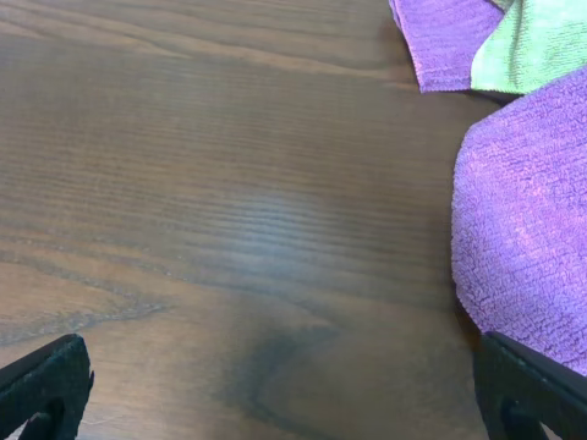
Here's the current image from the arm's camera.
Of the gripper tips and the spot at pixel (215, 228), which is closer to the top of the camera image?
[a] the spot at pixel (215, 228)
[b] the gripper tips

a

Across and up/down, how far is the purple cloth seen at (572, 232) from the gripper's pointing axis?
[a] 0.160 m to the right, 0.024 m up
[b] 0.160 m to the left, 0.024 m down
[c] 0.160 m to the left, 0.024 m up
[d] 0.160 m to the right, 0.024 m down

d

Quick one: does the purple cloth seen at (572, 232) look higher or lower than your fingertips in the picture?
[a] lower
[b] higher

b

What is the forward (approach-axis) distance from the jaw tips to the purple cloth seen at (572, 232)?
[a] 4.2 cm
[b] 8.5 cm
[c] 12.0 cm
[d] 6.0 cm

c

